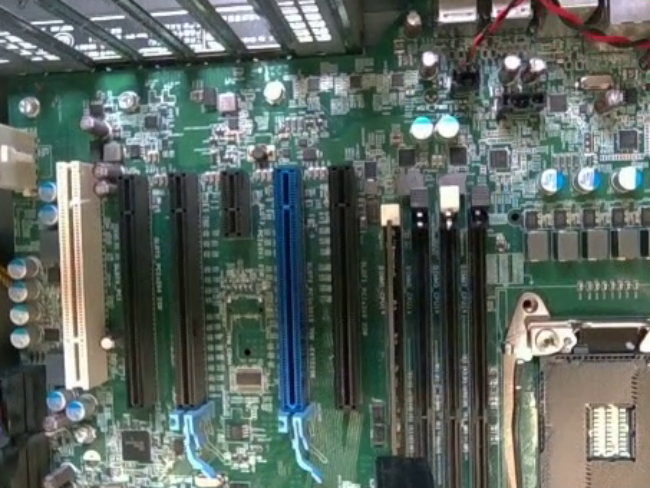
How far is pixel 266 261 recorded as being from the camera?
0.220 metres

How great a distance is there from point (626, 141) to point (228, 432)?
0.186m

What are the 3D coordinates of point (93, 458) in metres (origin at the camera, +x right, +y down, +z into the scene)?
(-0.094, 0.087, 0.232)

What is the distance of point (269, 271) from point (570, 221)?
11.4 centimetres

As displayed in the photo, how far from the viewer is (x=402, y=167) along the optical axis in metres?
0.212

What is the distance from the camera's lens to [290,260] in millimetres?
211

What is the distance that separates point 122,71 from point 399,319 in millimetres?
146

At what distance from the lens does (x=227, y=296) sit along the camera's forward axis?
223 mm

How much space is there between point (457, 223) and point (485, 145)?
0.103 feet

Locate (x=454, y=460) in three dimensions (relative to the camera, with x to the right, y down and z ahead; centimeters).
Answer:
(4.8, 8.1, 20.6)

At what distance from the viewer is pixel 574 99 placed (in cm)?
20.1

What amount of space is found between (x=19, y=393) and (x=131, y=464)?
51 mm

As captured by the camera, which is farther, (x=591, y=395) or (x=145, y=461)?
(x=145, y=461)

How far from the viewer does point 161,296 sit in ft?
0.743

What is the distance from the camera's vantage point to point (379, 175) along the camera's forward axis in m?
0.213

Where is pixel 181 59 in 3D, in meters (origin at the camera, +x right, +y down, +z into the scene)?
(-0.055, -0.071, 0.222)

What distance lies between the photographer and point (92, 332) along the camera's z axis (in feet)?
0.720

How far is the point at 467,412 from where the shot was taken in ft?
0.677

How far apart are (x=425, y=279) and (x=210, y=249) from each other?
0.084m

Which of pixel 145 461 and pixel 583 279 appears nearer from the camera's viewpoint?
pixel 583 279

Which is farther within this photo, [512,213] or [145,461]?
[145,461]
